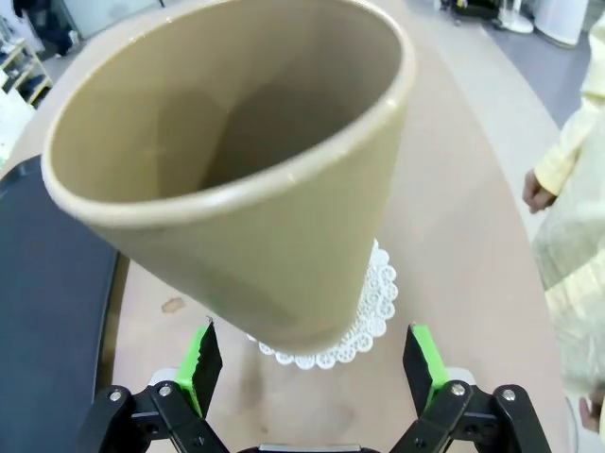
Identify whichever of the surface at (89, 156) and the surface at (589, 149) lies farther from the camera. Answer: surface at (589, 149)
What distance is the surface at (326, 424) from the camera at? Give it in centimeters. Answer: 16.3
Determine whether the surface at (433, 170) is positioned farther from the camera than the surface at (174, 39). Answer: yes
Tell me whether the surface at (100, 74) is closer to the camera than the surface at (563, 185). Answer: yes
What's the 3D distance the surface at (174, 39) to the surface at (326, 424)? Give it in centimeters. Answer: 18.6
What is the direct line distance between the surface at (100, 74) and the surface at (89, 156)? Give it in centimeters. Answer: 2.6
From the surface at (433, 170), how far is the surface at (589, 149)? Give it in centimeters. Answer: 26.7
